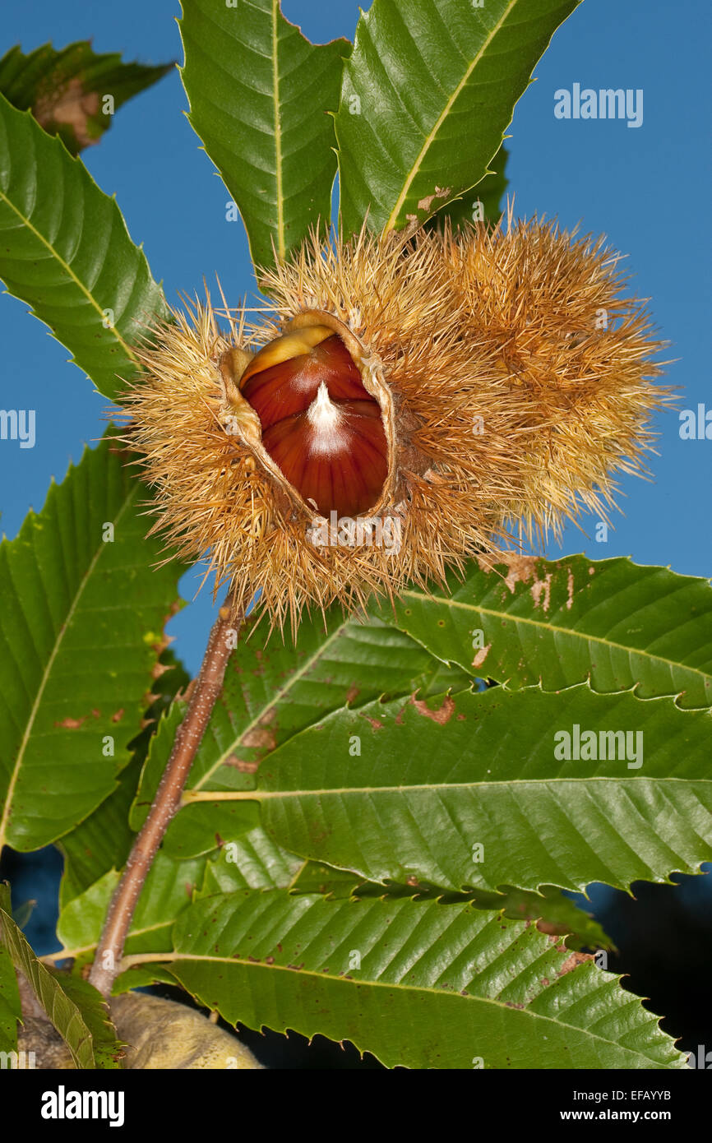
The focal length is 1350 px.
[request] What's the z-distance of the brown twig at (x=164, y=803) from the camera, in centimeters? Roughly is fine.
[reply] 30 cm
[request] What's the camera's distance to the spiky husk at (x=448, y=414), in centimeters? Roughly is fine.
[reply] 26 cm
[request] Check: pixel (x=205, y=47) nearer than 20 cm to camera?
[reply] no
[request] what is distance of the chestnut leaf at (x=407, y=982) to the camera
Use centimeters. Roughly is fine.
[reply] 28 cm
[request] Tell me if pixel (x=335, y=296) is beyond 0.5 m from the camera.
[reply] no
